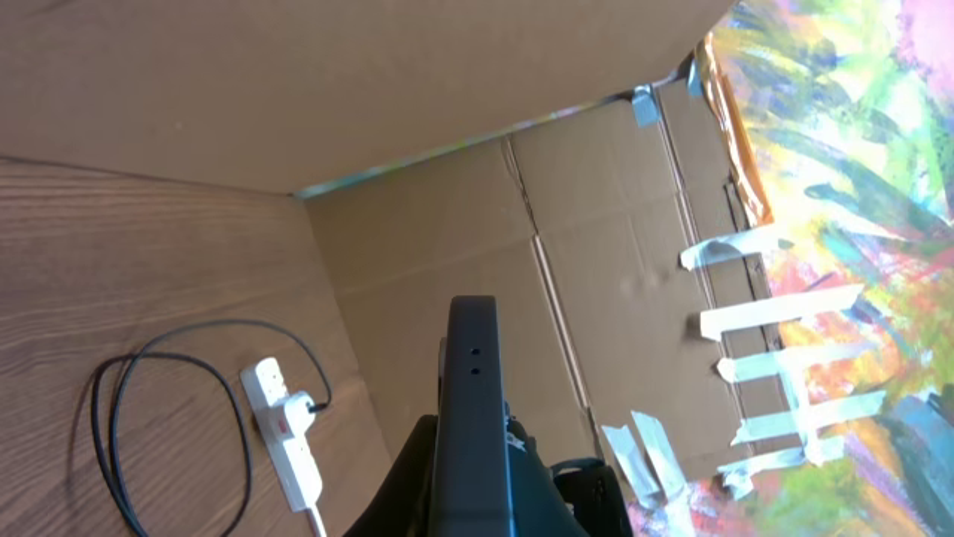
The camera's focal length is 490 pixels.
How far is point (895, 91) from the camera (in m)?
0.937
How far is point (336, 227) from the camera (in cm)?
100.2
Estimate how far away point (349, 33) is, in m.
0.396
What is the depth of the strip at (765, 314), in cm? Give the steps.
Real size ≈ 32.4 cm
Endpoints: (701, 327), (857, 296)
Size in pixels = √((857 - 701)² + (327 - 296)²) = 159 px
Distance = focal length × real size / size in pixels = 490 × 32.4 / 159 = 99.8 cm
